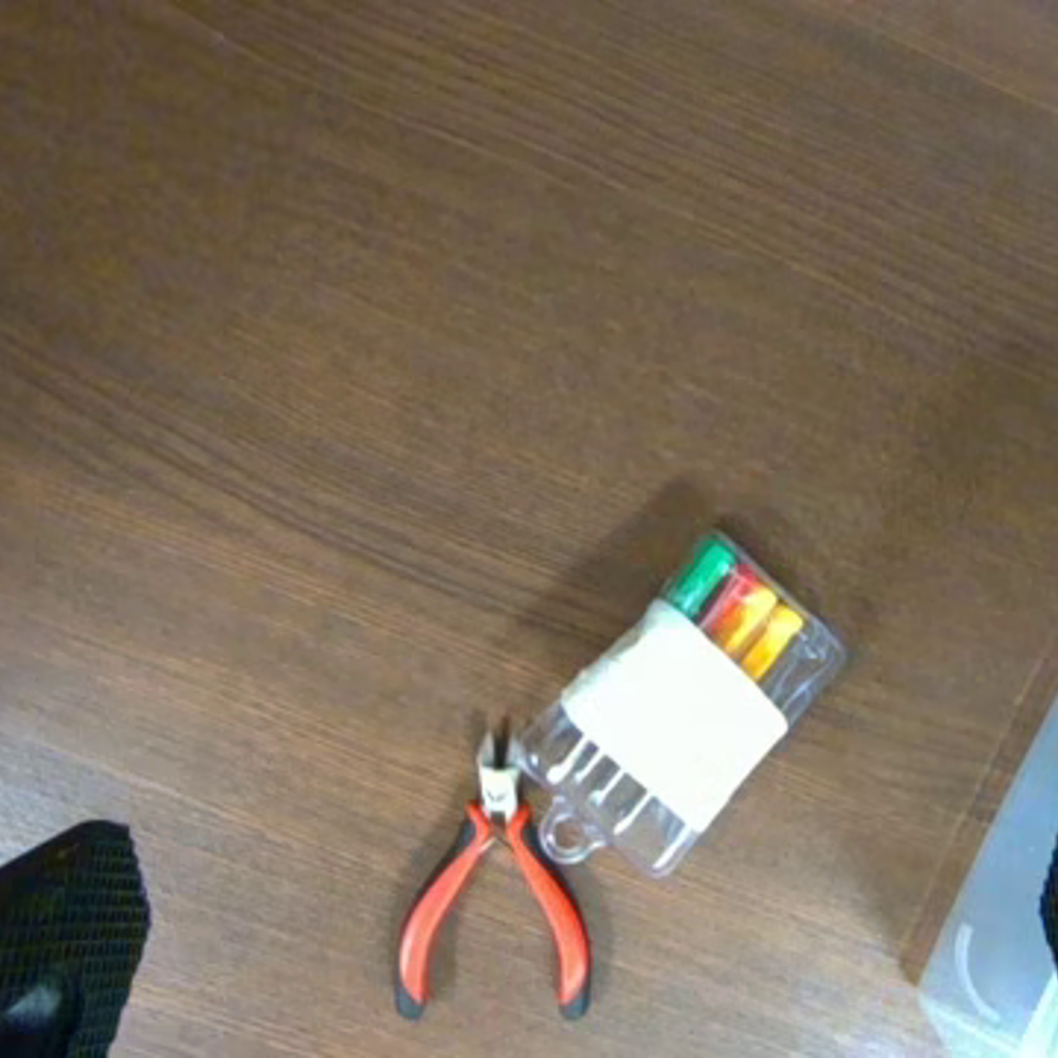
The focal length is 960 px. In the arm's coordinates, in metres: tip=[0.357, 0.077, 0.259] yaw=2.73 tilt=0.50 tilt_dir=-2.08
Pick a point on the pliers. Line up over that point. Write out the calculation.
Pliers: pixel (498, 812)
Going straight down, the gripper lands at: (563, 652)
Gap right in the image ≈ -0.024 m
Gap up in the image ≈ -0.058 m
Image right, in the arm's axes = (cos(yaw), sin(yaw)) = (cos(2.73), sin(2.73)) = (-0.916, 0.400)
Image up, in the arm's axes = (-sin(yaw), cos(yaw)) = (-0.400, -0.916)
Move = gap right × image right + gap up × image up = -0.024 × (-0.916, 0.400) + (-0.058) × (-0.400, -0.916) = (0.045, 0.044) m
Goal = tip + move = (0.357, 0.077) + (0.045, 0.044) = (0.402, 0.121) m
Length of the move = √(0.045² + 0.044²) = 0.063 m
Lined up before the move (within 0.02 m)? 0.063 ≥ 0.02, so no
